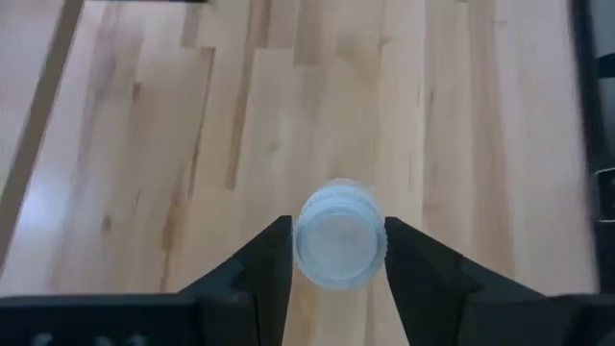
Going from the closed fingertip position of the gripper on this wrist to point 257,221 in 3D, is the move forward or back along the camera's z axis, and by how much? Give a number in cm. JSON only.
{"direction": "forward", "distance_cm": 17.8}

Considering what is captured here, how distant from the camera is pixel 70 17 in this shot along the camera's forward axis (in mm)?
358

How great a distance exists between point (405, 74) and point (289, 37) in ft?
0.411

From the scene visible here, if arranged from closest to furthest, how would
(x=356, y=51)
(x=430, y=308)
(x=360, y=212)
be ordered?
1. (x=430, y=308)
2. (x=360, y=212)
3. (x=356, y=51)

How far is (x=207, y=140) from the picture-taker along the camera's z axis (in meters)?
0.310

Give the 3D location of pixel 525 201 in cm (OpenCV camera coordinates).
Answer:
(18.6, 2.2, 26.7)

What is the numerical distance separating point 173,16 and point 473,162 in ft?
1.146

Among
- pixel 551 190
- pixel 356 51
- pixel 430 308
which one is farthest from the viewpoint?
pixel 356 51

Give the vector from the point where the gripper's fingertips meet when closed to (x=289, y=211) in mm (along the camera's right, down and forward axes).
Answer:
(-29, 14, 177)

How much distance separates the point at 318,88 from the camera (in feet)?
1.018

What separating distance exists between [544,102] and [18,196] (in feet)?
1.724

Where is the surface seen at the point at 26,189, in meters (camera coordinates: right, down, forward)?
(-0.293, 0.014, 0.318)

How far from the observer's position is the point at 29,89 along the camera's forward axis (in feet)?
1.124

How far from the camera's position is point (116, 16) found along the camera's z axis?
0.352 metres

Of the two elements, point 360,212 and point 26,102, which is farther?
point 26,102

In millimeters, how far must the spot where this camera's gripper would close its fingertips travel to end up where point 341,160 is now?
187

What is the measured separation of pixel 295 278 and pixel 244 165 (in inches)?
4.52

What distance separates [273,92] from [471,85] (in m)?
0.192

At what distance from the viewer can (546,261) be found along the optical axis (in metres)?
0.255

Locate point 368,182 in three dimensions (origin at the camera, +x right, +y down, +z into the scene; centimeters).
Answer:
(5.3, 0.6, 28.5)

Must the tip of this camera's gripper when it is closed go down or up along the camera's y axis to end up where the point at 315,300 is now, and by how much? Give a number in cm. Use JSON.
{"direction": "down", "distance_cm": 8.8}

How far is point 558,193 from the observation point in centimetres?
26.6

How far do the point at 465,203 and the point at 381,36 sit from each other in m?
0.184

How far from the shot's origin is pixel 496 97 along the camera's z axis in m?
0.291

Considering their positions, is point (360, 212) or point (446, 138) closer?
point (360, 212)

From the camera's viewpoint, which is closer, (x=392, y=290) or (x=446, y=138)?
(x=392, y=290)

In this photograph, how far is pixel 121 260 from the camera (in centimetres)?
29.2
